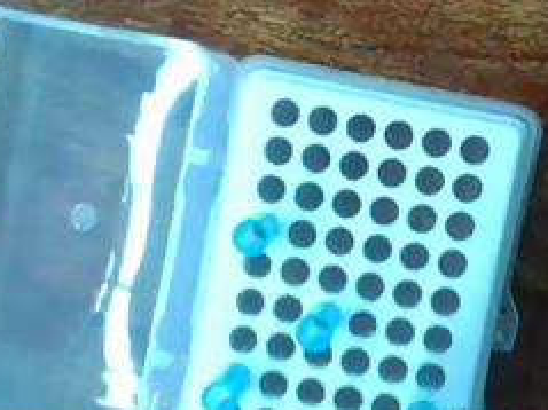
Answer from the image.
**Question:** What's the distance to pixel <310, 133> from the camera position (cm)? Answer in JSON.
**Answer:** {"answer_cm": 28.2}

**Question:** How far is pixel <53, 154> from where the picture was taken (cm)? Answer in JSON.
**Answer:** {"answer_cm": 35.3}

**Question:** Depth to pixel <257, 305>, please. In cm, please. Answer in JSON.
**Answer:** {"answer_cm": 29.4}

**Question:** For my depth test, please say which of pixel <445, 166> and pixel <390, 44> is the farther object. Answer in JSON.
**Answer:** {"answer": "pixel <390, 44>"}

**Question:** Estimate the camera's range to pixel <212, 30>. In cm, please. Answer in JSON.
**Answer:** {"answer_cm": 34.1}

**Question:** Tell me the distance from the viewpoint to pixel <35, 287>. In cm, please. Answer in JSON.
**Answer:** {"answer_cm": 35.9}

